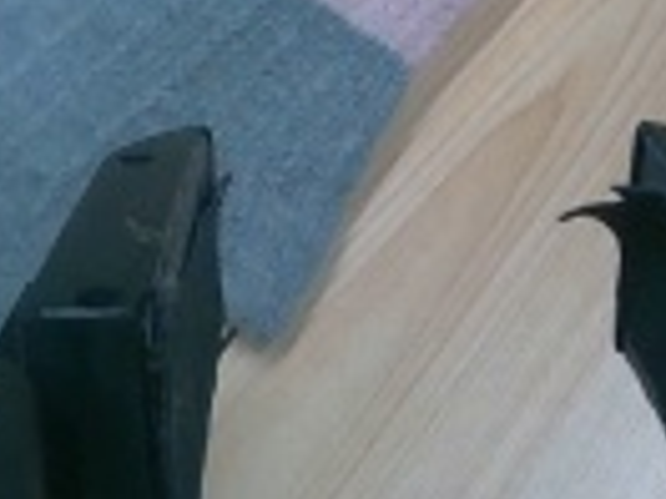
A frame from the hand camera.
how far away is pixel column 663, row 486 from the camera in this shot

About 8.4 inches.

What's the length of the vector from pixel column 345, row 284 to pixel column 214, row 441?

About 1.6 inches.

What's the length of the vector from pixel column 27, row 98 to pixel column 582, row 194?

About 4.6 inches.

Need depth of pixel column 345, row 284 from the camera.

About 8.6 inches.

